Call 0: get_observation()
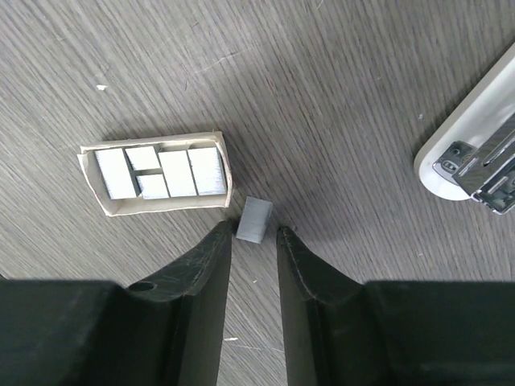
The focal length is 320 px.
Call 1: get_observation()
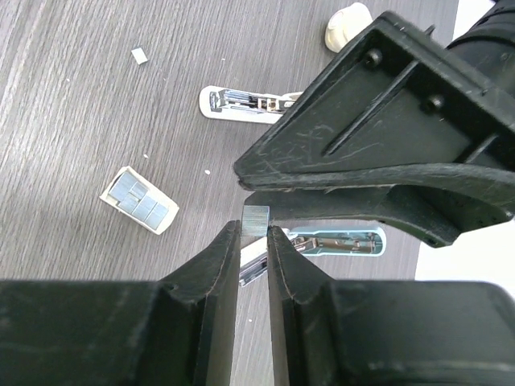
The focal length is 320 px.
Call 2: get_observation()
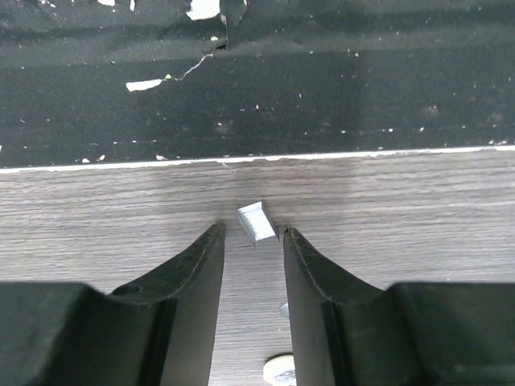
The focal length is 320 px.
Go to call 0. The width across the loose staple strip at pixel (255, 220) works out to 0.5 in.
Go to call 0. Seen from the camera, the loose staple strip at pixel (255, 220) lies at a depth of 5.8 in.
